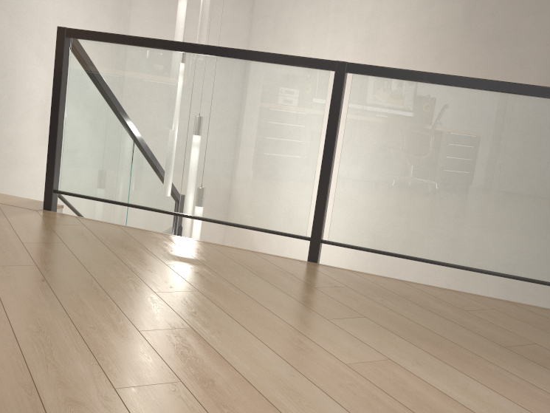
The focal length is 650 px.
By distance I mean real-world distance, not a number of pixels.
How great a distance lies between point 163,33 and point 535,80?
375 cm

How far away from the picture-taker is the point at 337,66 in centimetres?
316

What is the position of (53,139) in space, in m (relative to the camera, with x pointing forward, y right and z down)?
(3.63, -1.21, -0.37)

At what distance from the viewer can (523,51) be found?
145 inches

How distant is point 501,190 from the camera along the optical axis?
9.96ft

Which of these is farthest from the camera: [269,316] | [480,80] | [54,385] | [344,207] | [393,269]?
[393,269]

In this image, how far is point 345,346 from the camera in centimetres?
218

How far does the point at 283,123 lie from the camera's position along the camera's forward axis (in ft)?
10.8

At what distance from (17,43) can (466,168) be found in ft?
10.8

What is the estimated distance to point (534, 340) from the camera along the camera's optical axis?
251 cm

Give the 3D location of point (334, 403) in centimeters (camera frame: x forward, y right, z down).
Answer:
(174, 16, 53)

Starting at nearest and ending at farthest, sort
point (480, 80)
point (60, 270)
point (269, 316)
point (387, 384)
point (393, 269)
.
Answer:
1. point (387, 384)
2. point (269, 316)
3. point (60, 270)
4. point (480, 80)
5. point (393, 269)

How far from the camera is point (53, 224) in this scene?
11.0 ft

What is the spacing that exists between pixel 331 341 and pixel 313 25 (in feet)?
13.0

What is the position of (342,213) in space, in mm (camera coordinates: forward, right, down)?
(3256, 336, 33)

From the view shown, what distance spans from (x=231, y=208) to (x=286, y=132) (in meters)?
0.49

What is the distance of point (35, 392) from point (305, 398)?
68 centimetres

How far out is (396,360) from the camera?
2.11 metres

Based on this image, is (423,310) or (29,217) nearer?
(423,310)

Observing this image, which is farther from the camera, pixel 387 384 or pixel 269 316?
pixel 269 316

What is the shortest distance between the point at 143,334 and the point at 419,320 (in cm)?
111

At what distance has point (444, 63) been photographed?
13.9ft

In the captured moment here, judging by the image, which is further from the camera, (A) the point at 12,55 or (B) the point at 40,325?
(A) the point at 12,55
